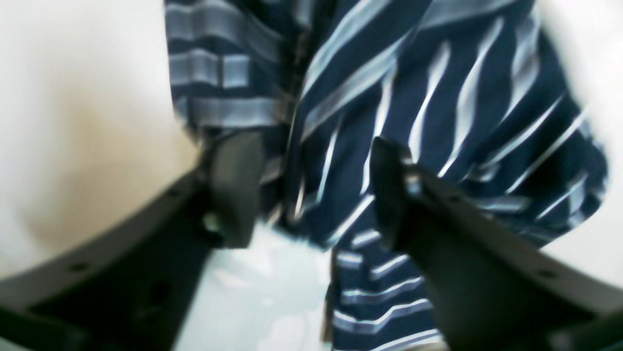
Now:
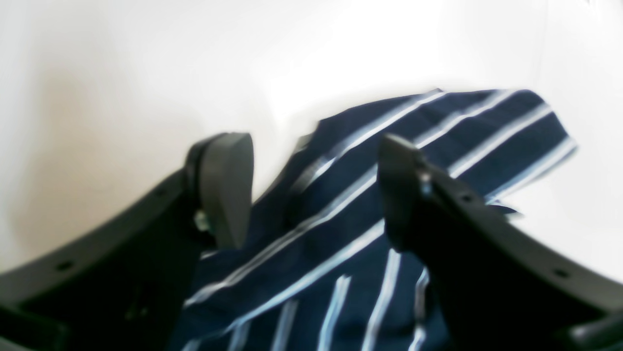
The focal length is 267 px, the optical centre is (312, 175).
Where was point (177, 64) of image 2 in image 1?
out of view
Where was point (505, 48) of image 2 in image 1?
out of view
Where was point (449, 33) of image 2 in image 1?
out of view
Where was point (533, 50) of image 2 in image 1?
out of view
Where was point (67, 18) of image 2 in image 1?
out of view
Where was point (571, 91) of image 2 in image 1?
out of view
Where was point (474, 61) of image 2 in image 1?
out of view
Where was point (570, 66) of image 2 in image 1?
out of view
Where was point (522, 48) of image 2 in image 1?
out of view
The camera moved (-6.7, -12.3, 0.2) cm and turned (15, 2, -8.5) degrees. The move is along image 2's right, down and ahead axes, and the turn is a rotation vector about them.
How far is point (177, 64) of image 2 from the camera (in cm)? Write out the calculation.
Match in image 1: out of view, so can't triangulate
Depth ≈ 17.6 cm
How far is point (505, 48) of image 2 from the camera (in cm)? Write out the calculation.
Match in image 1: out of view, so can't triangulate
Depth ≈ 27.4 cm
